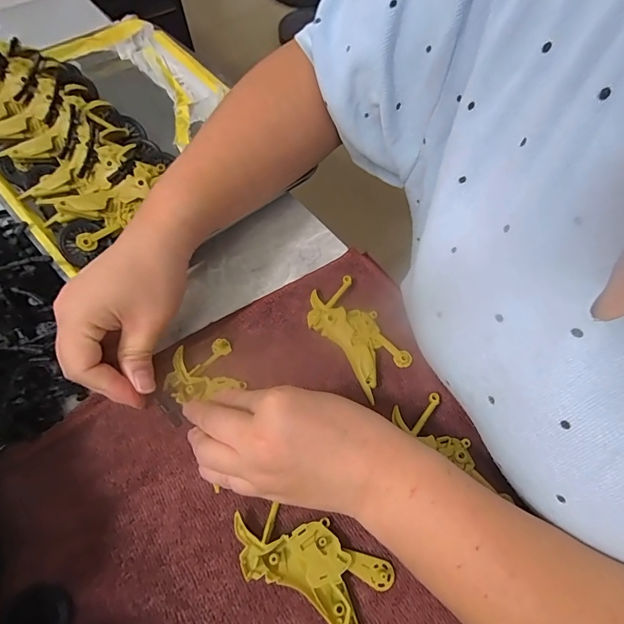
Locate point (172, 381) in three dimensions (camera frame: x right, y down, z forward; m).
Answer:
(-0.099, 0.052, 0.295)

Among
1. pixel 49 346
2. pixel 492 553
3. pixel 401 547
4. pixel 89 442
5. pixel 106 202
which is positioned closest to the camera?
pixel 492 553

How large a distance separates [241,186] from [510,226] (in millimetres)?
205

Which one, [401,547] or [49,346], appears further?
[49,346]

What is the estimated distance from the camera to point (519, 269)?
7.97 inches

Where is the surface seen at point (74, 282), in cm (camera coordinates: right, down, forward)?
(-14.2, -1.7, 25.7)

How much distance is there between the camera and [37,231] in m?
0.363

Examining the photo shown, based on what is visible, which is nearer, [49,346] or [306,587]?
[306,587]

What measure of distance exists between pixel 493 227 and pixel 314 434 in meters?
0.155

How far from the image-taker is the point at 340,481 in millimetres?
206

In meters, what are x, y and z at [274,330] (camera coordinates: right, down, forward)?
(-0.028, 0.017, 0.320)

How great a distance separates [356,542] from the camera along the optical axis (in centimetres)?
24.0

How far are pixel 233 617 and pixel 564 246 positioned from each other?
10.86 inches

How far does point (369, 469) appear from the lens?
20.5cm

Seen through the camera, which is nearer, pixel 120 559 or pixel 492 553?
pixel 492 553

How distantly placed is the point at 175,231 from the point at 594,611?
315 millimetres

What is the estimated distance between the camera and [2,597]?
239mm

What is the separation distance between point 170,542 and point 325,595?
0.334ft

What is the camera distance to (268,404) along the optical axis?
21.9 centimetres

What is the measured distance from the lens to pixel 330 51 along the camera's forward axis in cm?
30.1

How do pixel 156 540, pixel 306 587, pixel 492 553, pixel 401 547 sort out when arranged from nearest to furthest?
pixel 492 553 → pixel 401 547 → pixel 306 587 → pixel 156 540

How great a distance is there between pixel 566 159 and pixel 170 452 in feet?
0.960

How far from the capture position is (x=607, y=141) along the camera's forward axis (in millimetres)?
163
